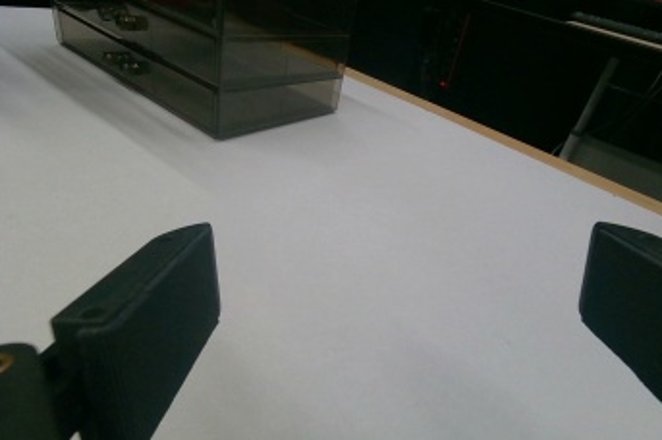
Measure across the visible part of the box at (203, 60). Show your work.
Physical span ≈ 22.3 cm
Edges: (89, 60), (346, 60)
Span in pixels = 346 − 89 = 257 px
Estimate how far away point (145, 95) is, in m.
0.331
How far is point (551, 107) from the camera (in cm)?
173.7
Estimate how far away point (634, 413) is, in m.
0.171
